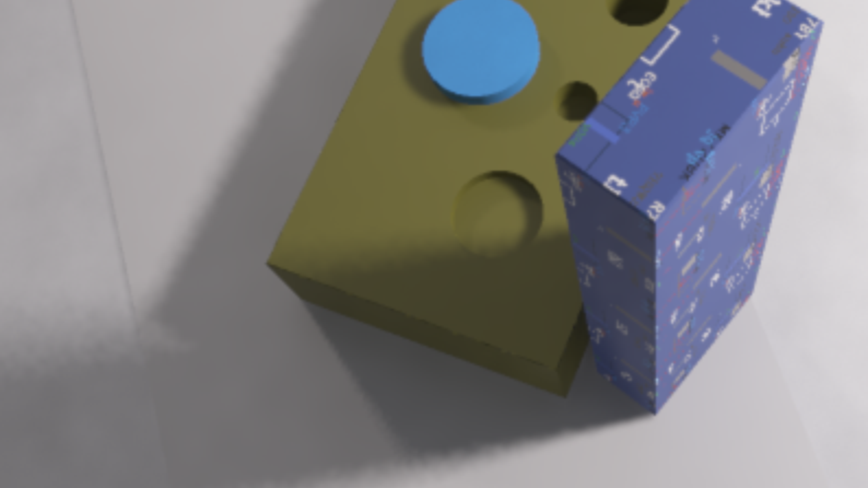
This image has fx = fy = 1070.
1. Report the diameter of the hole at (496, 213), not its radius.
3.8cm.
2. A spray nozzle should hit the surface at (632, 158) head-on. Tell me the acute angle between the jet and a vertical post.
0 deg.
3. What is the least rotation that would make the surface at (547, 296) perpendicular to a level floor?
90 deg.
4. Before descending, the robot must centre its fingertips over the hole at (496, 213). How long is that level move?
18.1cm.
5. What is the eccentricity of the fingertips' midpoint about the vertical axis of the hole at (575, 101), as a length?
22.7cm.
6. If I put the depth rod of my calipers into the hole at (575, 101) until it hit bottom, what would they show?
1.2cm.
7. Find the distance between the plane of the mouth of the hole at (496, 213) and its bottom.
0.6cm.
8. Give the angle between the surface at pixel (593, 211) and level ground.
90 deg.
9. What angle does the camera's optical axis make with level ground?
65 deg.
